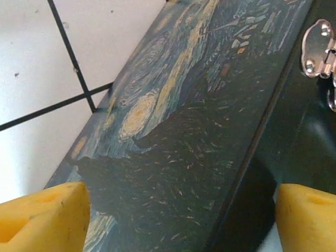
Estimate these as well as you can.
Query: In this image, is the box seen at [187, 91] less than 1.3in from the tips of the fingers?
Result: no
